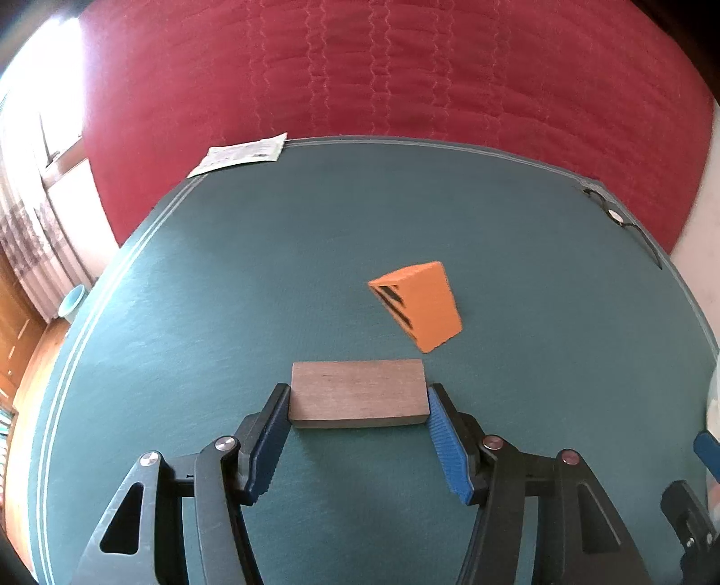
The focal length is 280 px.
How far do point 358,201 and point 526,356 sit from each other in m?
0.191

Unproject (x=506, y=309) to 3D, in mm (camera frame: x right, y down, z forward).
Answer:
(94, -4, 162)

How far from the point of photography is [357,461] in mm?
110

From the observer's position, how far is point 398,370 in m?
0.120

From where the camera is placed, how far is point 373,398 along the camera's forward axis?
112 mm

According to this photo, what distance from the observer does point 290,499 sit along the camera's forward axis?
9.8cm

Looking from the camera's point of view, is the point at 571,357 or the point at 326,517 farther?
the point at 571,357

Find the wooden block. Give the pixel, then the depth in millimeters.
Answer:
(358,394), 113 millimeters

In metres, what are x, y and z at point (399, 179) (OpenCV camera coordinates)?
(0.042, -0.148, 0.273)

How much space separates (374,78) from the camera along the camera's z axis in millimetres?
319

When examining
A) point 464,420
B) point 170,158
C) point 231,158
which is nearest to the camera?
point 464,420

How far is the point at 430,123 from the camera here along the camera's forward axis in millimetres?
371

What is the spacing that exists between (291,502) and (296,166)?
0.340m

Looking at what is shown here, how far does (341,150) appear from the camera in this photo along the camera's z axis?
33.4 cm

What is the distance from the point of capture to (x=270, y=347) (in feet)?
0.480

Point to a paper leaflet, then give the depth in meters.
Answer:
(243, 151), 0.343 meters

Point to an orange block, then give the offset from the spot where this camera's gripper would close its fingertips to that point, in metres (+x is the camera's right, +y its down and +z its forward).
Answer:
[421, 306], offset (0.031, -0.040, 0.010)

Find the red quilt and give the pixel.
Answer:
(383, 68)

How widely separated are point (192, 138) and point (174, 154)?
5.7 cm

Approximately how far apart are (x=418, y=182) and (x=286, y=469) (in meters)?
0.284

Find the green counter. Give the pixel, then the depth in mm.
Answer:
(203, 293), 173 mm

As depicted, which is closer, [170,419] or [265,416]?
[265,416]
